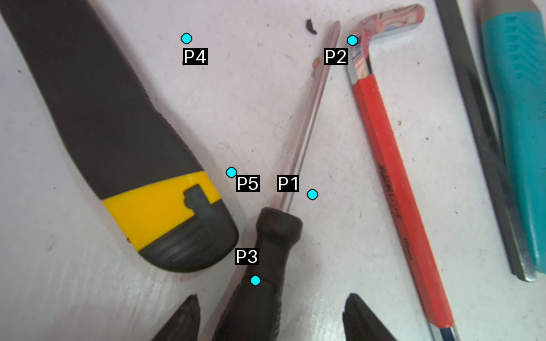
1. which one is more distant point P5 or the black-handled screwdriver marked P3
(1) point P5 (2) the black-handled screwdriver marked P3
1
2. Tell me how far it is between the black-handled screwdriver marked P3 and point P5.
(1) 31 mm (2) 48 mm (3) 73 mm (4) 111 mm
2
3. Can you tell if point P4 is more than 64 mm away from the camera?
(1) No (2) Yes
2
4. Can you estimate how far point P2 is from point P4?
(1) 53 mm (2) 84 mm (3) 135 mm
2
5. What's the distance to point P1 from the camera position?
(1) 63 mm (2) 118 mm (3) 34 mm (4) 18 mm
2
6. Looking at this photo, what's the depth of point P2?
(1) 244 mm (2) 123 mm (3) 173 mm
2
